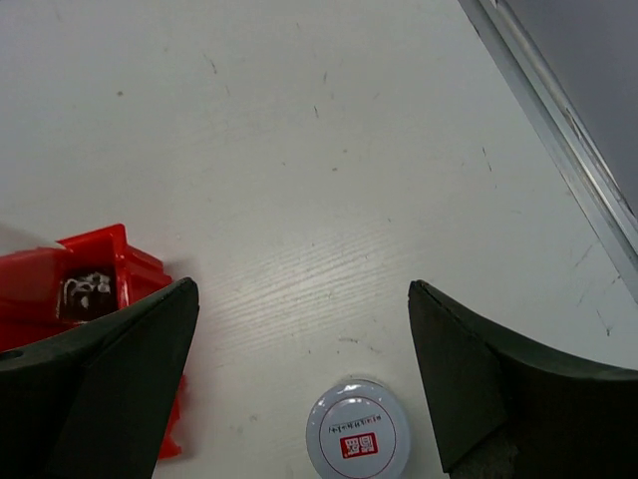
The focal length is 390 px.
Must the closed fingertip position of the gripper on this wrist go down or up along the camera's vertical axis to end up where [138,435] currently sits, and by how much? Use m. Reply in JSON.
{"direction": "down", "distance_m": 0.033}

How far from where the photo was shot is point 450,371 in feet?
0.34

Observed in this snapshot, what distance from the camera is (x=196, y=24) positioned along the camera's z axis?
1.493ft

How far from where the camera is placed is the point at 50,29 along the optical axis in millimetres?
480

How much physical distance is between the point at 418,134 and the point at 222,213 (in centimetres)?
20.6

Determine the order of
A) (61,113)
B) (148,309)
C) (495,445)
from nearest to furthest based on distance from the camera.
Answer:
1. (495,445)
2. (148,309)
3. (61,113)

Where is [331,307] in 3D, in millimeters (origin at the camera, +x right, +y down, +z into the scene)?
(11, 55, 345)

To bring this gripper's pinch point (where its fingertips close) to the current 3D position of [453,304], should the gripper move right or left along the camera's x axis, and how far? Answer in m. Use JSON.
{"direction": "right", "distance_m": 0.046}

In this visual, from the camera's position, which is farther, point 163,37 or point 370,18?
point 163,37

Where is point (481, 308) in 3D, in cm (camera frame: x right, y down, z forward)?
(13.7, 5.3, 32.9)

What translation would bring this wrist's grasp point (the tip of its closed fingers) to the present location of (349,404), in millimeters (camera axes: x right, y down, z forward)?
(24, 79, 83)

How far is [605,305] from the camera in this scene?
0.32 m

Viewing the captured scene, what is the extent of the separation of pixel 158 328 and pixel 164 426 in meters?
0.03

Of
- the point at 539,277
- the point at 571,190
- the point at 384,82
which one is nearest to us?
the point at 539,277

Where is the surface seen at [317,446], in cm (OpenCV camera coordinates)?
(-0.1, 11.8, 22.9)

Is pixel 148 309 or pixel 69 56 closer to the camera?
pixel 148 309

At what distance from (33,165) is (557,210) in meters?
0.54

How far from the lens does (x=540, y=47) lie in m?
0.42

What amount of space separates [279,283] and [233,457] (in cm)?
14.9

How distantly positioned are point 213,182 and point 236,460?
0.836 feet

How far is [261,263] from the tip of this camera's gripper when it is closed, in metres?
0.22

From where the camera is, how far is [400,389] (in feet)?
1.05

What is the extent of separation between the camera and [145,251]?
15.01 inches

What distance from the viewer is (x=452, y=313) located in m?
0.11

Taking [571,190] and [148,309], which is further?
[571,190]

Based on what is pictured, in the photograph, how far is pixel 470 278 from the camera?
337 millimetres

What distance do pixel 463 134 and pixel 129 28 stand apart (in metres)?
0.41
